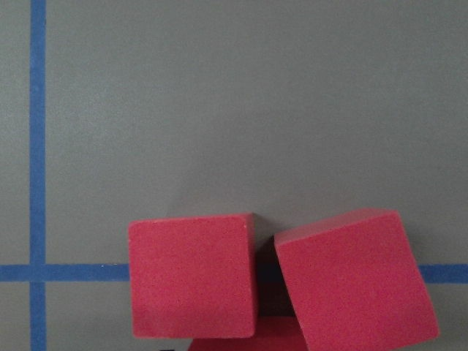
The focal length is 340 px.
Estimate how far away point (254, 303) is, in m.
0.148
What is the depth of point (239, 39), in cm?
19.4
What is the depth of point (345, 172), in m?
0.183
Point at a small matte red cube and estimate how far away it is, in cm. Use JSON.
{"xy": [278, 333], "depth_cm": 15.4}
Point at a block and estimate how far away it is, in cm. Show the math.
Pixel: (356, 288)
Edges: (292, 304), (416, 267)
Span in the image = sqrt((416 - 292)^2 + (304 - 267)^2) = 129 px
Real span ≈ 5.0 cm
Depth = focal length * real span / span in the image = 340 * 5.0 / 129 = 13.2 cm
